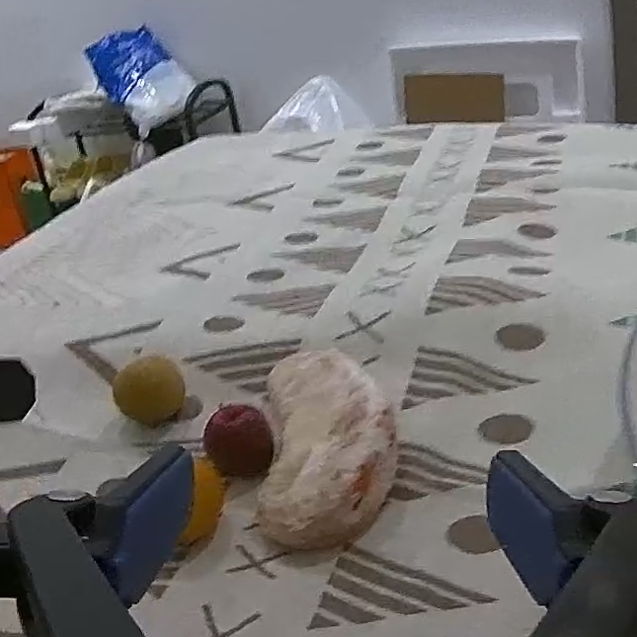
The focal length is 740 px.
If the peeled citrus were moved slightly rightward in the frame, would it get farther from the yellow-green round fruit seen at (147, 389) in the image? Yes
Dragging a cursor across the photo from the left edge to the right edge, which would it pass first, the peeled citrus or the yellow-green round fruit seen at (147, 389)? The yellow-green round fruit
